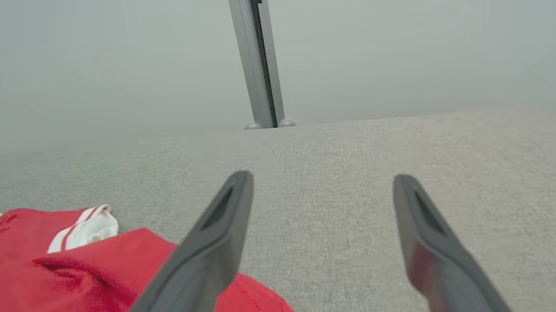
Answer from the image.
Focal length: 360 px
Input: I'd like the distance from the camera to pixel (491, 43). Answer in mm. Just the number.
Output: 593
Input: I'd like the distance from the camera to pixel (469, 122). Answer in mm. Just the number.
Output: 381
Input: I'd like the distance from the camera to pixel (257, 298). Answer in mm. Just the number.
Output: 202
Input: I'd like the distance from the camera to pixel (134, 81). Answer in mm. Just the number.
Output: 724
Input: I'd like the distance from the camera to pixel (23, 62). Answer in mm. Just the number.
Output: 737
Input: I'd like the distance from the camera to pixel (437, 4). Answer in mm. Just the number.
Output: 578
